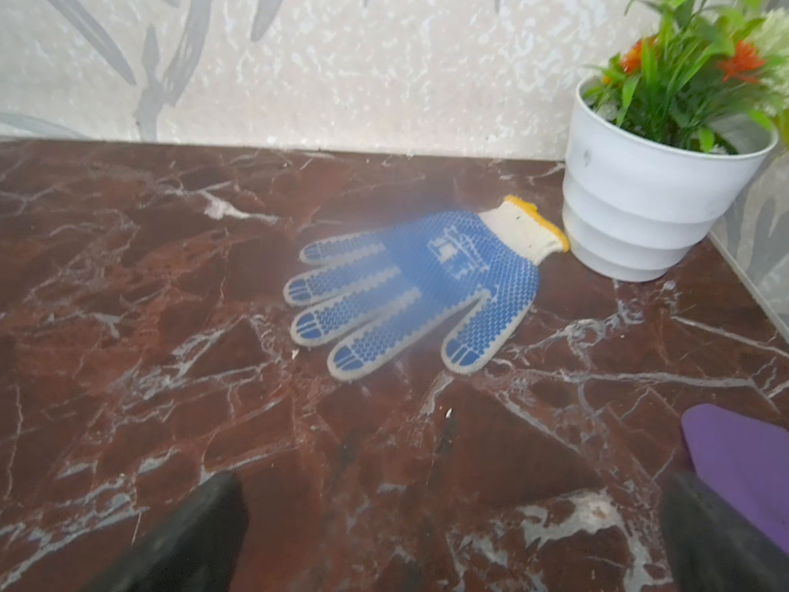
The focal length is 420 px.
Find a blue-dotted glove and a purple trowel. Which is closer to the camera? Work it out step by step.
Blue-dotted glove: pixel (397, 279), depth ~ 31.4 cm
Purple trowel: pixel (749, 459), depth ~ 22.1 cm
Comparison: 22.1 < 31.4
Closer to the camera: purple trowel
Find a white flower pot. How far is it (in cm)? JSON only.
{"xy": [648, 194], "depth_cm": 27.1}
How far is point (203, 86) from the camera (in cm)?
44.2
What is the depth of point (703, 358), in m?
0.29
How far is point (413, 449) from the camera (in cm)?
22.8
